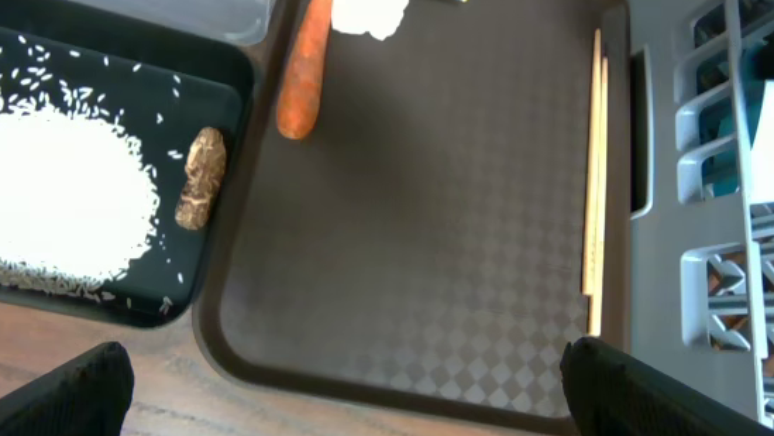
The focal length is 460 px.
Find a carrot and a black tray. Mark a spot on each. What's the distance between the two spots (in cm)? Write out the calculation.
Carrot: at (303, 79), depth ≈ 34.0 cm
Black tray: at (396, 301), depth ≈ 31.7 cm
Gap across the image ≈ 17.2 cm
Depth gap = 34.0 − 31.7 = 2.3 cm
Total distance = √(gap across the image² + depth gap²) = √(17.2² + 2.3²) = 17.4 cm
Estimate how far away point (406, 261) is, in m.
0.325
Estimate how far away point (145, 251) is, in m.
0.295
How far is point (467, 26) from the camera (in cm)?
39.0
